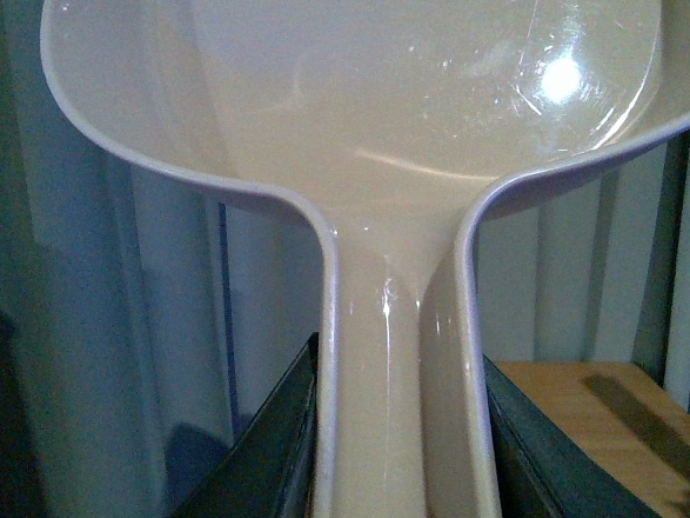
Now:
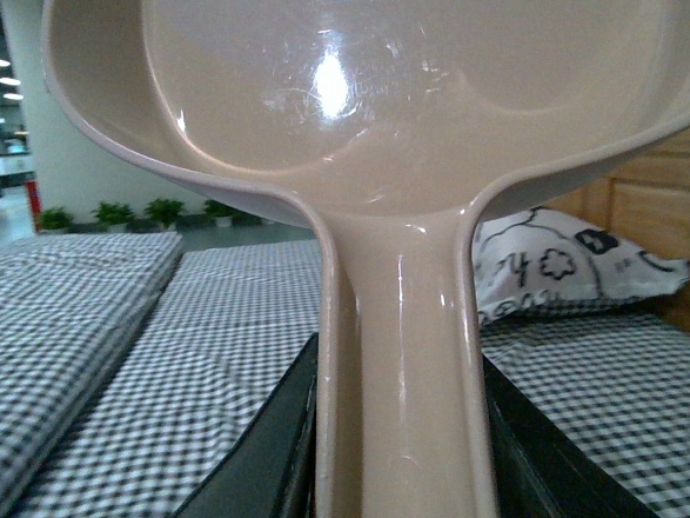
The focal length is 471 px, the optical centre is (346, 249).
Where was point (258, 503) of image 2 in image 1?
on the gripper
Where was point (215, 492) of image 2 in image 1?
on the gripper
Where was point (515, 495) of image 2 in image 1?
on the gripper
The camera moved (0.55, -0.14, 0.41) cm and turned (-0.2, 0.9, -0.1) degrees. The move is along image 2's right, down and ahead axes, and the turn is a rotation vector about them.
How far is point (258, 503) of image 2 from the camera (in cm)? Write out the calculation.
Match in image 1: it moves with the camera, so can't triangulate
Depth ≈ 6.1 cm
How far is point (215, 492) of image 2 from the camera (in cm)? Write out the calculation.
Match in image 1: it moves with the camera, so can't triangulate
Depth ≈ 6.0 cm
